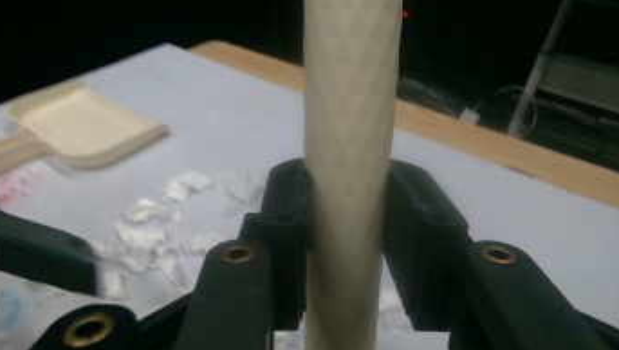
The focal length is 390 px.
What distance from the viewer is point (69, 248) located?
0.427 ft

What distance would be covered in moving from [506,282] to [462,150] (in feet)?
1.341

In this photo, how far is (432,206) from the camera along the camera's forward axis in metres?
0.077

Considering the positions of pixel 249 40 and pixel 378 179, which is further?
pixel 249 40

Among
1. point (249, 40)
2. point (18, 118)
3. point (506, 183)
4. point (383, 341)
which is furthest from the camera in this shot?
point (249, 40)

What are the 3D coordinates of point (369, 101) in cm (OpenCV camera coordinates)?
(1.3, -1.6, 8.5)

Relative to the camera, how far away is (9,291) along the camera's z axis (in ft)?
0.907

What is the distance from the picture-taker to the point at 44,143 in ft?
1.278

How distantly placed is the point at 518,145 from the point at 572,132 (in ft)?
4.492

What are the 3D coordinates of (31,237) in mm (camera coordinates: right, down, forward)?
(-91, 21, 129)

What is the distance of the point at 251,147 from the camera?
42.0 cm

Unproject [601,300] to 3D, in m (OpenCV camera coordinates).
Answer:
(0.209, 0.090, 0.275)

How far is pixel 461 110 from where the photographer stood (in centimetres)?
177.9

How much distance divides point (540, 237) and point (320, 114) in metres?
0.309

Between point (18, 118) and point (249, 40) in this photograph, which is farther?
point (249, 40)

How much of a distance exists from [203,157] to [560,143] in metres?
1.568

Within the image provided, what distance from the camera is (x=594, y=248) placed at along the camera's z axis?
31.4 cm

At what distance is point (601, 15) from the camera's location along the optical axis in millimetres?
1273

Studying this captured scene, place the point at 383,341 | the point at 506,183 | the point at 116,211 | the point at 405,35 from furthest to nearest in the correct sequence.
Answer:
the point at 405,35, the point at 506,183, the point at 116,211, the point at 383,341

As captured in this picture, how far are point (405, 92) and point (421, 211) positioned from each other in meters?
1.991

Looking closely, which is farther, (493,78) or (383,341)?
(493,78)

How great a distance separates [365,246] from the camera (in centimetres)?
9.4

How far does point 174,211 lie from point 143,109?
19.5 cm
